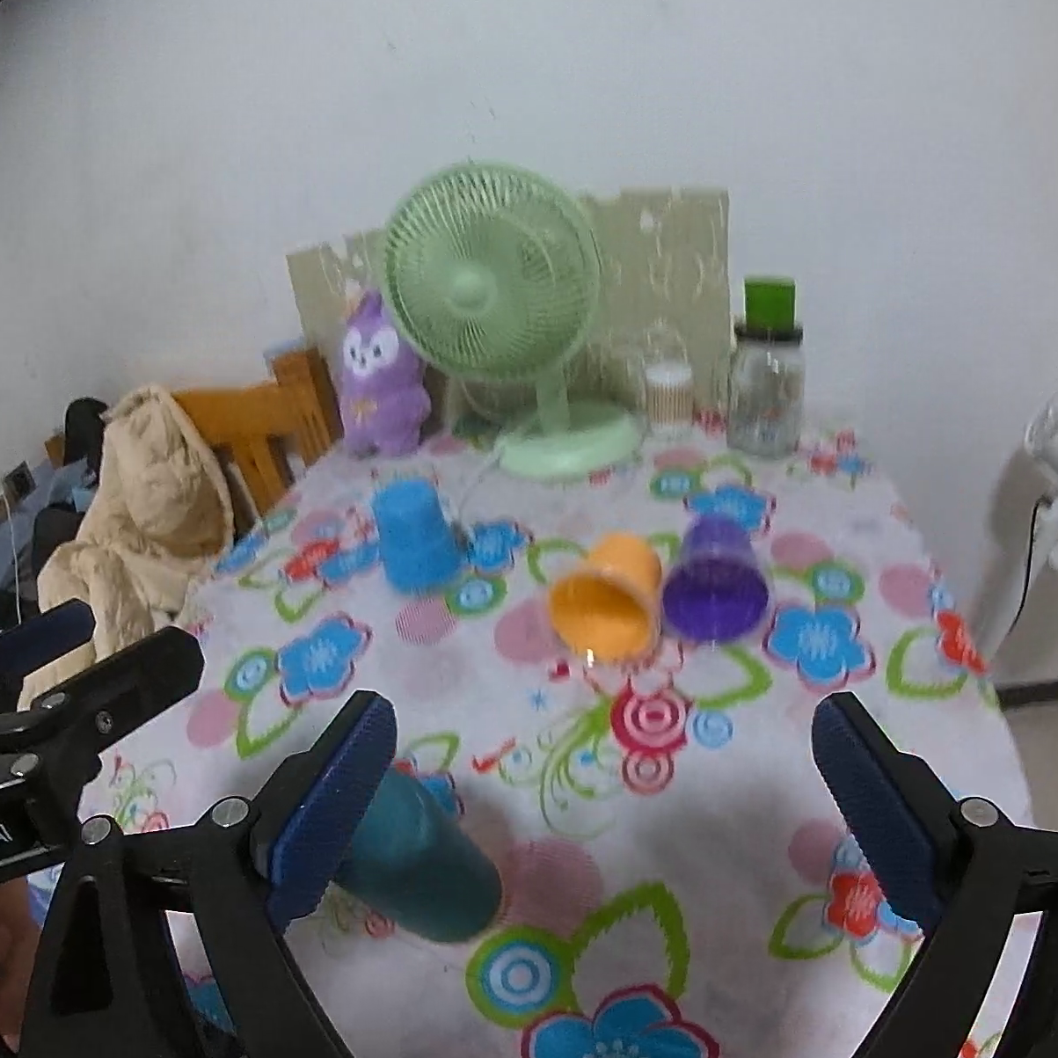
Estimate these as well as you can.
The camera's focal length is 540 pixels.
A cursor meant for the orange cup at (604, 610) was placed on the blue cup at (423, 554) by mistake. Which direction, as seen in this photo, corrects it: right or left?
Answer: Right
Suppose the robot picks up the blue cup at (423, 554), then the orange cup at (604, 610). Which way does its hand move between the picks, right or left?
Answer: Right
